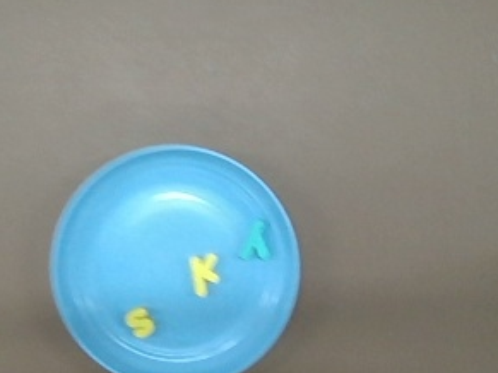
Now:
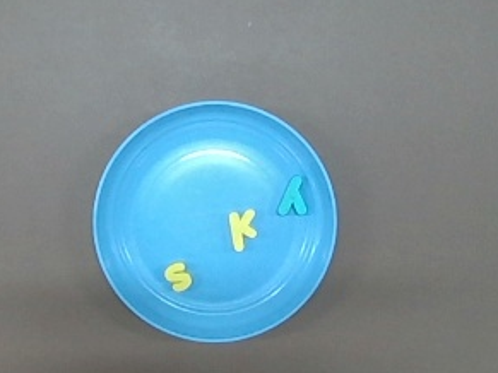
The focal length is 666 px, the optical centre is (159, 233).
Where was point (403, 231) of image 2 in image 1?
[367, 274]
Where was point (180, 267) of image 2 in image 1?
[142, 313]
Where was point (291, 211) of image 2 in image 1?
[254, 255]
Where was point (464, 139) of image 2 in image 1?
[427, 181]
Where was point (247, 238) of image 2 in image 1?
[209, 283]
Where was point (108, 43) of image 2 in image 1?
[67, 87]
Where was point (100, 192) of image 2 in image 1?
[58, 238]
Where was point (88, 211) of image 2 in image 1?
[48, 256]
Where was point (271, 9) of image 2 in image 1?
[230, 52]
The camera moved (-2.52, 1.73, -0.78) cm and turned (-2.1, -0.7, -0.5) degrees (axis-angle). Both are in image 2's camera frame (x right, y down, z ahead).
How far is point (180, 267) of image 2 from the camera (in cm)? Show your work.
Match in image 1: (142, 313)
Lens distortion: small
With the camera's turn undone = (142, 313) rotated by (2.1, 0.7, 0.5) degrees = (150, 288)
Shift in x = 150 - 180 = -30 px
Pixels from centre = 150 - 159 = -9 px
Depth = (focal length * move right - pixels from centre * move ahead) / shift = (666 * (-2.52) - (-9) * (-0.78)) / (-30) = (-1678.32 - 7.02) / (-30) = -1685.34 / (-30) = 56.2 cm
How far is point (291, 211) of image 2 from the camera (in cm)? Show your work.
Match in image 1: (254, 255)
Lens distortion: small
With the camera's turn undone = (254, 255) rotated by (2.1, 0.7, 0.5) degrees = (262, 231)
Shift in x = 262 - 291 = -29 px
Pixels from centre = 262 - 159 = 103 px
Depth = (focal length * move right - pixels from centre * move ahead) / shift = (666 * (-2.52) - 103 * (-0.78)) / (-29) = (-1678.32 - (-80.34)) / (-29) = -1597.98 / (-29) = 55.1 cm
